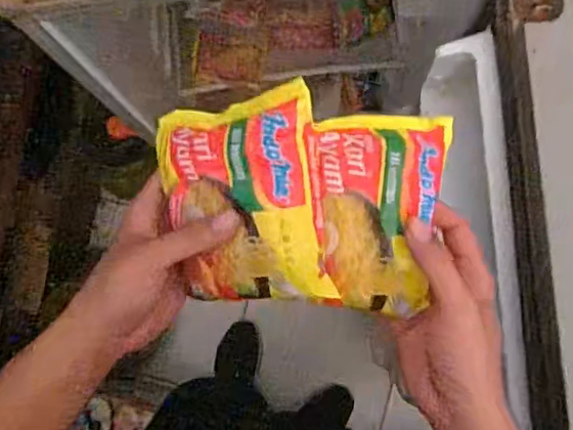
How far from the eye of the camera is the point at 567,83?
112.3cm

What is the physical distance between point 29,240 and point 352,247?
0.89 metres

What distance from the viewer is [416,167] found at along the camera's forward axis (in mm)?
379

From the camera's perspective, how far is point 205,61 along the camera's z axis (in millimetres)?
1126

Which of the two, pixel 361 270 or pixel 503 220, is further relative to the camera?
pixel 503 220

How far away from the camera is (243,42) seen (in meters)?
1.11

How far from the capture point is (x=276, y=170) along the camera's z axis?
1.194 feet

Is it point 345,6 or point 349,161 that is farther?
point 345,6

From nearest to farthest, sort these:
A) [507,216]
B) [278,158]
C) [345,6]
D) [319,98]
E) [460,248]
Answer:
1. [278,158]
2. [460,248]
3. [507,216]
4. [345,6]
5. [319,98]

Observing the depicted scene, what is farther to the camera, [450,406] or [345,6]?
[345,6]

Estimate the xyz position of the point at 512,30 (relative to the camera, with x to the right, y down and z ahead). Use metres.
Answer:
(0.199, -0.163, 0.524)

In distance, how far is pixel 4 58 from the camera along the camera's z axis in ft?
3.25

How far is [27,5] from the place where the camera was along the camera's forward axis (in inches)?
21.49

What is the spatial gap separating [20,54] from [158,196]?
75.7cm

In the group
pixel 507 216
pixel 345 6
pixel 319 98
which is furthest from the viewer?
pixel 319 98

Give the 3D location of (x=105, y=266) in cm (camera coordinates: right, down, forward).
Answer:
(-11.8, 3.4, 39.0)

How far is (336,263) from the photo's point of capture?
395 millimetres

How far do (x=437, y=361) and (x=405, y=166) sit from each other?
0.13m

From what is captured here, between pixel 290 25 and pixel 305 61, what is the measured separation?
7.2 centimetres

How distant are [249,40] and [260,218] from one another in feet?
2.65

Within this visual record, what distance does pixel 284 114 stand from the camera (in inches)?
14.07

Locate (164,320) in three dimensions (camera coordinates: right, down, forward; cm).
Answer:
(-8.6, 7.5, 41.9)

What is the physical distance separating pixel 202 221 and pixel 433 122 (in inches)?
6.37
